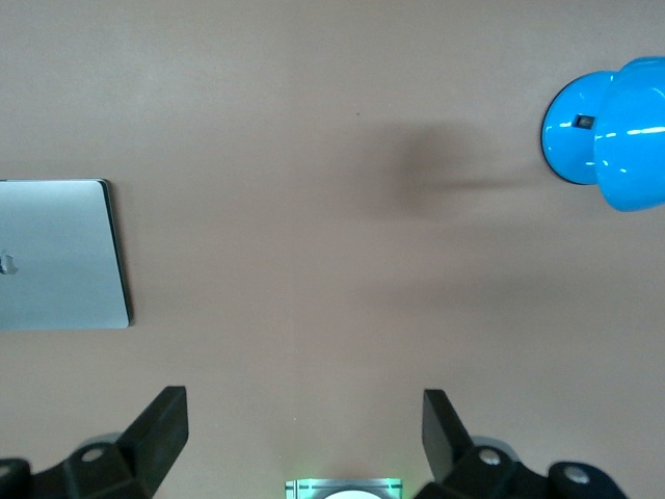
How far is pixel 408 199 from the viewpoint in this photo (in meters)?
0.540

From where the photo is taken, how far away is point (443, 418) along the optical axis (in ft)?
0.407

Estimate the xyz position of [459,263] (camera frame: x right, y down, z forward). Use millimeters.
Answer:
(176, 17, 567)

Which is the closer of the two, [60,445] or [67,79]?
[67,79]

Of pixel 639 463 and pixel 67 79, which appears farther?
pixel 639 463

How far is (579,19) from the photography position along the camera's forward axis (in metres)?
0.488

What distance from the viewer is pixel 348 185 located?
1.748 ft

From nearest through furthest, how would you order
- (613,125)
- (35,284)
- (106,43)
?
(613,125), (106,43), (35,284)

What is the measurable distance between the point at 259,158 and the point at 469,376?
1.470 ft

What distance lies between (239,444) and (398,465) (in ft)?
0.861

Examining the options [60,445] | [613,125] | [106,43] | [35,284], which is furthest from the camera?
[60,445]

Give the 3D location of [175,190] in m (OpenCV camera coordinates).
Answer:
(-0.211, -0.079, 0.528)

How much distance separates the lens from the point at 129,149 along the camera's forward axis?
0.512 m

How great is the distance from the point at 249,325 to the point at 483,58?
47.3 cm

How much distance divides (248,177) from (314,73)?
154 millimetres

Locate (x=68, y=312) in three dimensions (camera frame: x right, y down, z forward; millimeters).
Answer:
(-376, 86, 561)

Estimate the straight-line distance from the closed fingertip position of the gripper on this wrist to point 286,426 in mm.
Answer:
523

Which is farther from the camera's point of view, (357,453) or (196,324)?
(357,453)

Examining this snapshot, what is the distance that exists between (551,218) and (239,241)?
1.414ft

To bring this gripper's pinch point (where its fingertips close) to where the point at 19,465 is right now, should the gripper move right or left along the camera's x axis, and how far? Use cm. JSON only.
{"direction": "left", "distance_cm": 7.1}

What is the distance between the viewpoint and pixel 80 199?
519 millimetres

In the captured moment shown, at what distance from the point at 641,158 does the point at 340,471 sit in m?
0.607

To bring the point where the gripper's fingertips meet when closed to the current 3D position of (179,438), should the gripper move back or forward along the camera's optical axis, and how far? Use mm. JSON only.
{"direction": "back", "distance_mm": 24}

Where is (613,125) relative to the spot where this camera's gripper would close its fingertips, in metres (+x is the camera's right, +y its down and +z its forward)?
(0.218, -0.154, 0.133)

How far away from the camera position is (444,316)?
589mm

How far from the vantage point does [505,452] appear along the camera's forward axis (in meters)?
0.106

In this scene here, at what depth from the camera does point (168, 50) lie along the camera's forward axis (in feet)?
1.583
